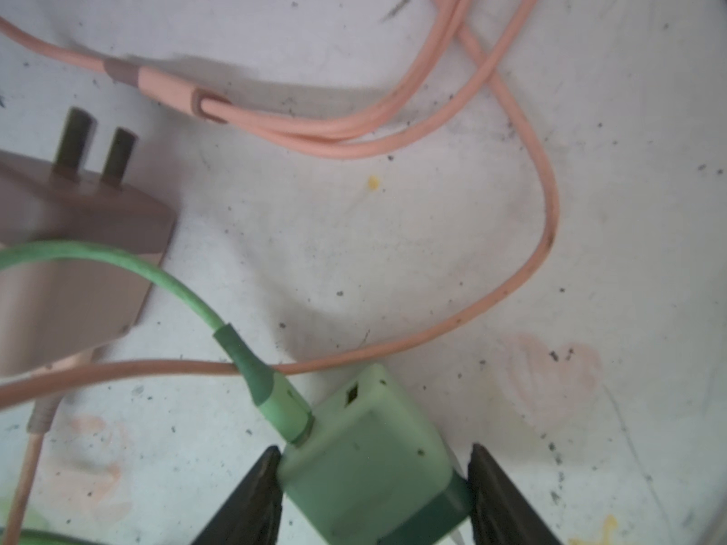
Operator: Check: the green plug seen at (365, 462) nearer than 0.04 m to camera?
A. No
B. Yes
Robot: A. No
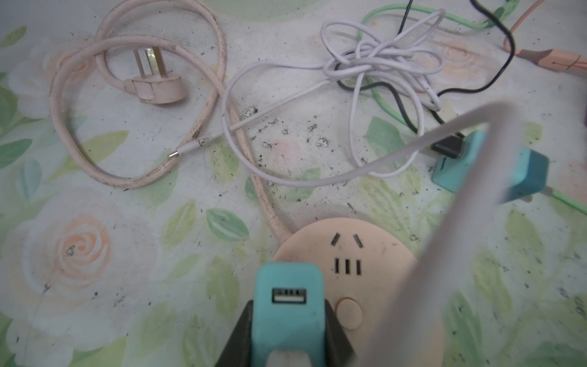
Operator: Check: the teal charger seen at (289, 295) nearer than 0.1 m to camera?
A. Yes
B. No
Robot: A. Yes
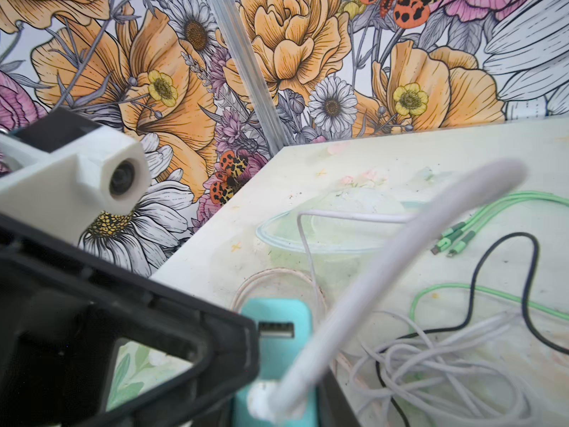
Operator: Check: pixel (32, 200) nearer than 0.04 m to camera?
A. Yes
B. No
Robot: B. No
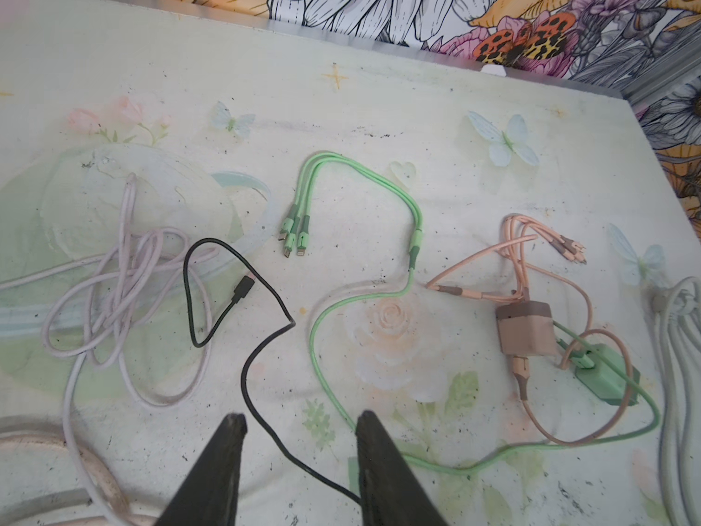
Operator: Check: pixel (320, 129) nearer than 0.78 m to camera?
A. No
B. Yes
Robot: B. Yes
